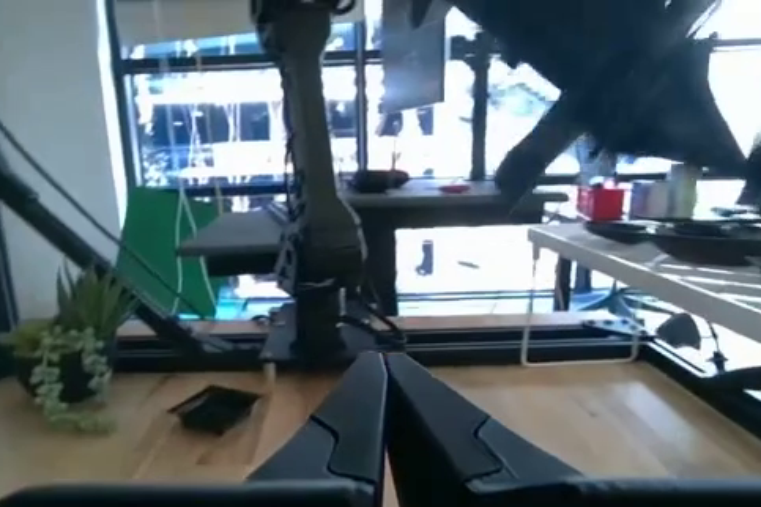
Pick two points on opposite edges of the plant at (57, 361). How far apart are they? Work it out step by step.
Real span ≈ 14.3 cm
Endpoints: (47, 420), (73, 276)
Span in the image = √((73 - 47)² + (420 - 276)²) = 146 px
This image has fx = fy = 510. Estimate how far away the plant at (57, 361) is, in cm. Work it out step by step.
Depth = focal length · real span / span in the image = 510 · 14.3 / 146 = 50.0 cm
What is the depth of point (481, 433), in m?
0.069
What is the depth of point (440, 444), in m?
0.067
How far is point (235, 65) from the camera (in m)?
3.043
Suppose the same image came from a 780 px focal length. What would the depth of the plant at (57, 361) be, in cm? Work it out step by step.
Depth = focal length · real span / span in the image = 780 · 14.3 / 146 = 76.4 cm
